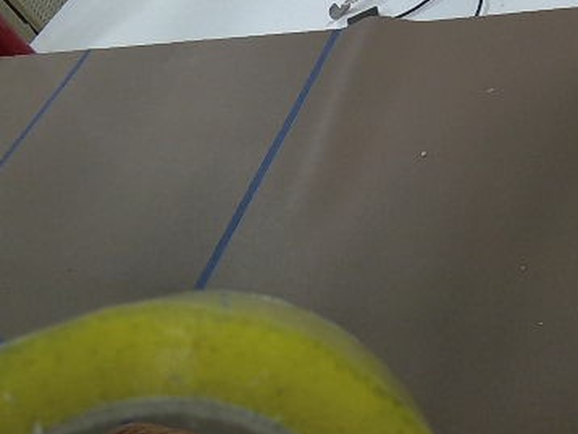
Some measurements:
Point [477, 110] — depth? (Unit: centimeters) ~59.9 centimeters.
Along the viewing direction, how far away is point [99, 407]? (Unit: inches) ~4.8 inches.
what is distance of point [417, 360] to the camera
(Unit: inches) ~19.3 inches.
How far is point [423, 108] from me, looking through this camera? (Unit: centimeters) ~63.1 centimeters.
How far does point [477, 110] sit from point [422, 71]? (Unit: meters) ~0.084 meters.
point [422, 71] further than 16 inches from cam Yes.
